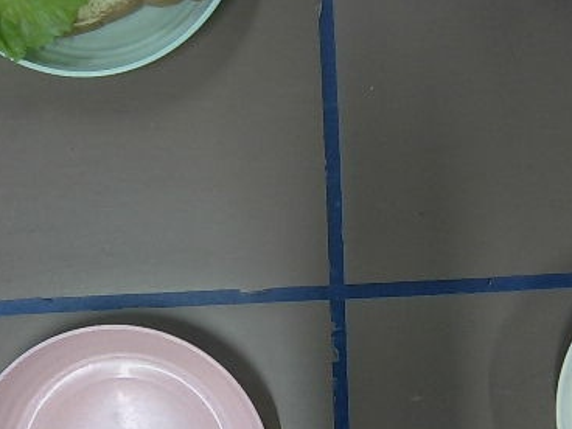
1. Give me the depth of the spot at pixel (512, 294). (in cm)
48.4 cm
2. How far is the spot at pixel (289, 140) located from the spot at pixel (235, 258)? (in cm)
8.6 cm
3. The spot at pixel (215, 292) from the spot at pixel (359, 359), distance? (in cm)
10.8 cm
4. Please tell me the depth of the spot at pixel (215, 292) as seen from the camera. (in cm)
48.2 cm
